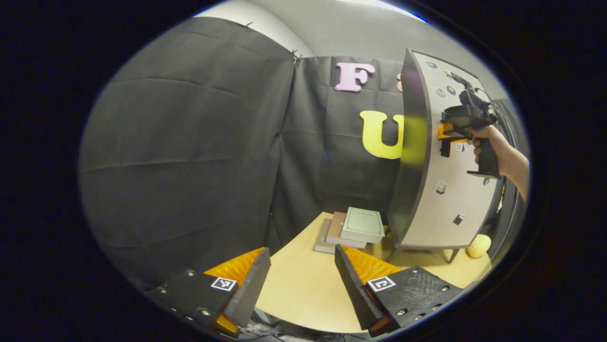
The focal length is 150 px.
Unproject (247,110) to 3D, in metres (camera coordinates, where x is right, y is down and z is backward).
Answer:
(-0.291, -0.374, -0.693)

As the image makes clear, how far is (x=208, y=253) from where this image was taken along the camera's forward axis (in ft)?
2.03

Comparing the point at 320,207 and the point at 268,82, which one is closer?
the point at 268,82

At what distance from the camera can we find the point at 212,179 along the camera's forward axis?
0.62 metres

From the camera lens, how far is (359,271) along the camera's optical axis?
0.09 meters

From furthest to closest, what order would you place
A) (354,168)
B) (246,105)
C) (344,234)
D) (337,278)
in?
(354,168), (246,105), (344,234), (337,278)

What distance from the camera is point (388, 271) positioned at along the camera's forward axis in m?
0.08

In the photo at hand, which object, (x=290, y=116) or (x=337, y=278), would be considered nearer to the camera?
(x=337, y=278)

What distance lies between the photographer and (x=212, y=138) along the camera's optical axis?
0.58m

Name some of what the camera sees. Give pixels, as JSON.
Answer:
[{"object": "tall grey cabinet", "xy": [427, 190]}, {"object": "wooden table", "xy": [303, 289]}]

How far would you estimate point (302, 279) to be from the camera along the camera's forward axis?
0.39 metres

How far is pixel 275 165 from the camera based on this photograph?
3.180ft

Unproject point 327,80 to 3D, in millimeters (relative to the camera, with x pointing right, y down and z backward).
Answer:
(161, -696, -825)

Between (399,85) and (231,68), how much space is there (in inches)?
37.64

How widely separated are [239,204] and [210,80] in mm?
742

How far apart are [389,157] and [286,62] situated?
995mm

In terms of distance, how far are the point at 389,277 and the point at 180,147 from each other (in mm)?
711

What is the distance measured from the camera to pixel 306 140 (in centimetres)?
93.2
